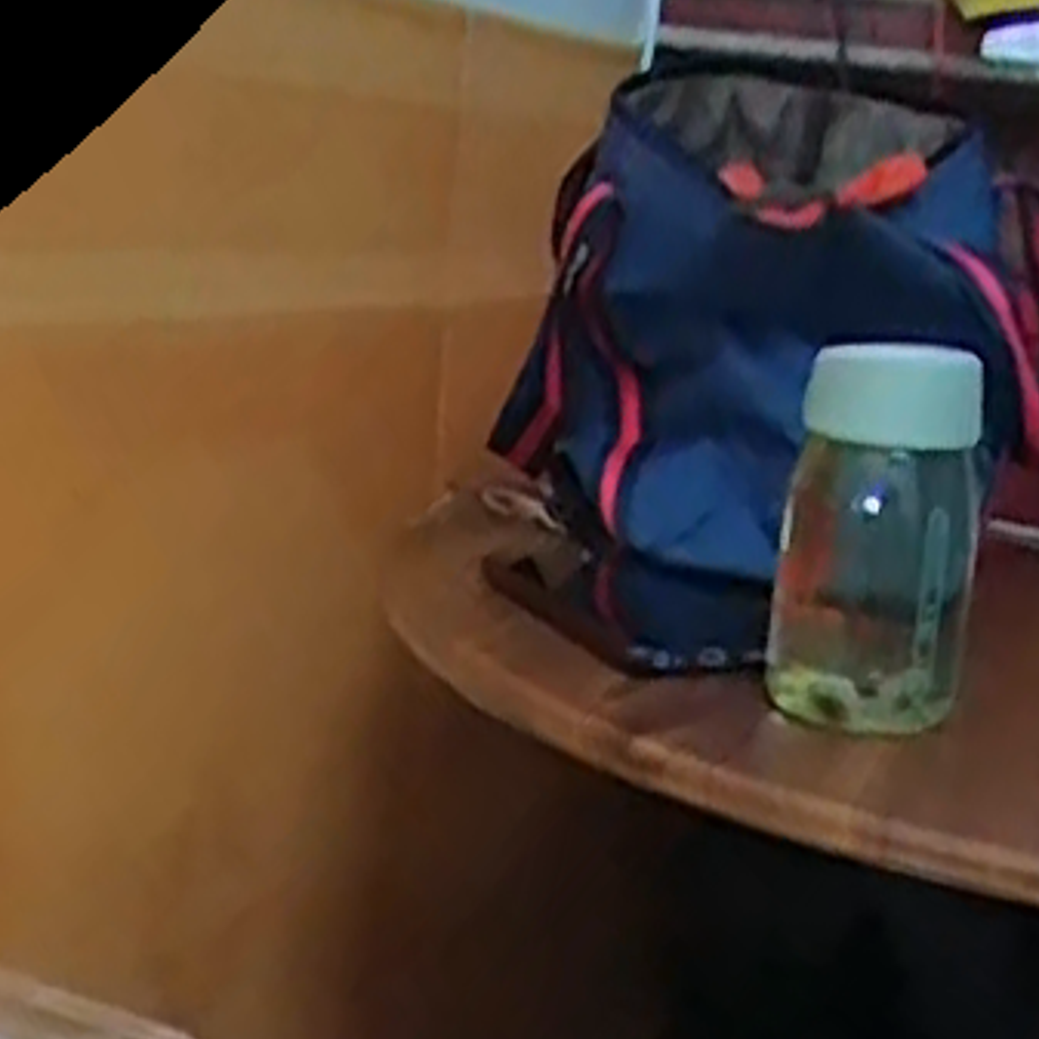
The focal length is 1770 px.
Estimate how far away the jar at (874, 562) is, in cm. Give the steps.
Edge pixels: (907, 345), (854, 733)
Physical size: about 14.0 cm
Apparent size = sqrt((907 - 854)^2 + (733 - 345)^2) = 392 px
Depth = focal length * physical size / apparent size = 1770 * 14.0 / 392 = 63.2 cm
